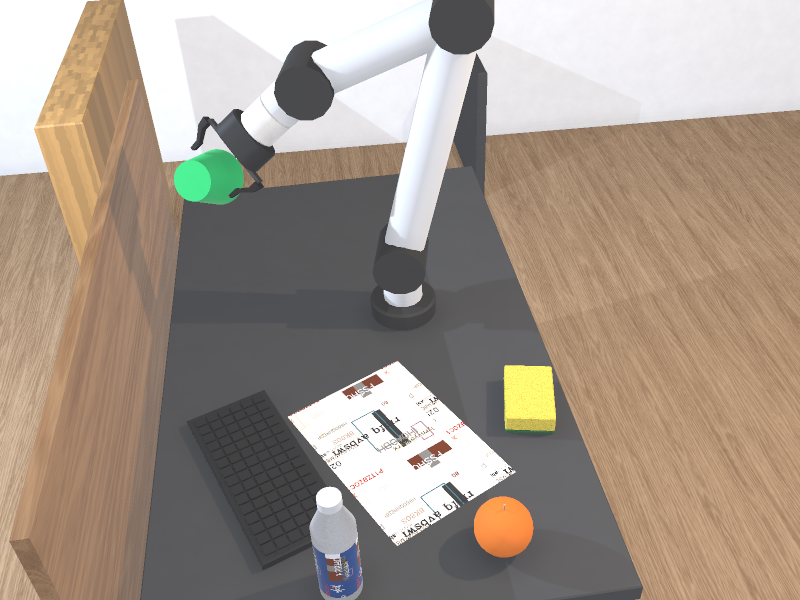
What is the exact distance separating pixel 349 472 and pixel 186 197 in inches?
19.76

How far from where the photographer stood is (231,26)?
10.071 feet

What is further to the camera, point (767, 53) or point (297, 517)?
point (767, 53)

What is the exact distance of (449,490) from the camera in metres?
1.221

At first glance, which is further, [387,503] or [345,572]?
[387,503]

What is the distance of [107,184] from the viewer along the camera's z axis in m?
1.393

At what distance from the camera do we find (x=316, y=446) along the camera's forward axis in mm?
1295

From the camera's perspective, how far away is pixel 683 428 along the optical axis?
7.205 feet

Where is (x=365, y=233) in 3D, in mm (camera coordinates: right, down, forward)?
(-69, -134, 1731)

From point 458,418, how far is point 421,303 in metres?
0.249

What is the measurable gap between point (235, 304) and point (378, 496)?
0.518m

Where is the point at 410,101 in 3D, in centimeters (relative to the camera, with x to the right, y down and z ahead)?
(4.0, -76.4, 331.7)

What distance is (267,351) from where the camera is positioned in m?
1.466

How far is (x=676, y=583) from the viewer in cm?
185.3

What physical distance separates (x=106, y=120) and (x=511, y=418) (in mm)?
1459

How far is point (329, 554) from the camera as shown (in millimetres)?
1021

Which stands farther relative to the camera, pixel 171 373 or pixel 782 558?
pixel 782 558
